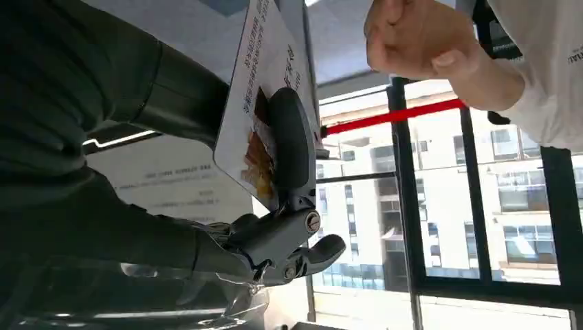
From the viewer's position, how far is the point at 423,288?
310.1 cm

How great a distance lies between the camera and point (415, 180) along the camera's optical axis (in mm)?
3265

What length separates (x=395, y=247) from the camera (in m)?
3.500

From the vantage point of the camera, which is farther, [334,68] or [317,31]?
[334,68]

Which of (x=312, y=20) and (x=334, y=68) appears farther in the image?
(x=334, y=68)

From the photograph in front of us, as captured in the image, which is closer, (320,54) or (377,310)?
(320,54)

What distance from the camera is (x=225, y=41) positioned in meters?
2.281

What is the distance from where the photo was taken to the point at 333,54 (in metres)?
2.758

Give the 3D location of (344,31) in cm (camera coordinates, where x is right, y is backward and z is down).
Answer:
(41.7, -234.0, -107.1)

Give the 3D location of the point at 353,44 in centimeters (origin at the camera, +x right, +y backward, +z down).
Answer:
(53.2, -258.4, -107.3)

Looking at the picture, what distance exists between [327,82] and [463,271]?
2.513 meters

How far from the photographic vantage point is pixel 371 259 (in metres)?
3.655

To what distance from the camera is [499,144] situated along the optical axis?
2.921 meters

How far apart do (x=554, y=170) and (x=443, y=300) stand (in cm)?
163.2

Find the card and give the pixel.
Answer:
(258,103)

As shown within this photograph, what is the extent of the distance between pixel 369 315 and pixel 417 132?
2.282 m

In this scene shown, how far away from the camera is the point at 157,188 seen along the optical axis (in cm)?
378.1

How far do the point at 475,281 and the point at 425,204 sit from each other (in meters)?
0.871
